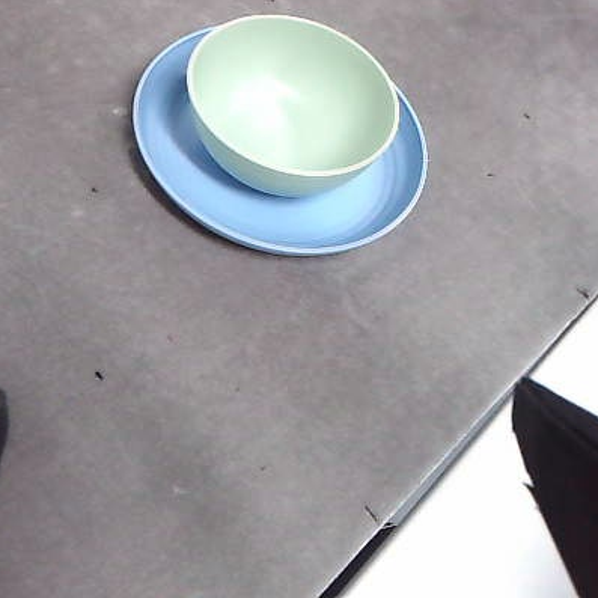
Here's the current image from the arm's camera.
(1) What direction, left or right, puts the gripper in line with the green bowl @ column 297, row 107?
Solution: right
(2) How far left or right of the fingertips is the blue plate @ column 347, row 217, in mm? Use signs: + is right.
Solution: 54
(3) how far forward must the claw go to be level with the green bowl
Answer in mm.
Solution: 381
